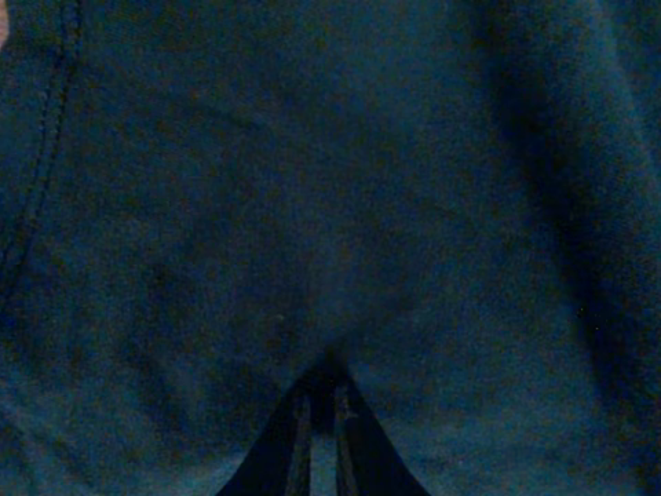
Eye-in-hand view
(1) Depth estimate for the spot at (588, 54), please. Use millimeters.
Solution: 91 millimeters.
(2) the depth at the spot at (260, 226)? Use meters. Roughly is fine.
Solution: 0.09 meters.
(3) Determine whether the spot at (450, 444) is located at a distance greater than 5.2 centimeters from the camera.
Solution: Yep.
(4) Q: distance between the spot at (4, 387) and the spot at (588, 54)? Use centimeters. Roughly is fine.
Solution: 14 centimeters.
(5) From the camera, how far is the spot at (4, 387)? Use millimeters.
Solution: 94 millimeters.
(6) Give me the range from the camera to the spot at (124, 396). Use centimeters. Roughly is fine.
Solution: 10 centimeters.
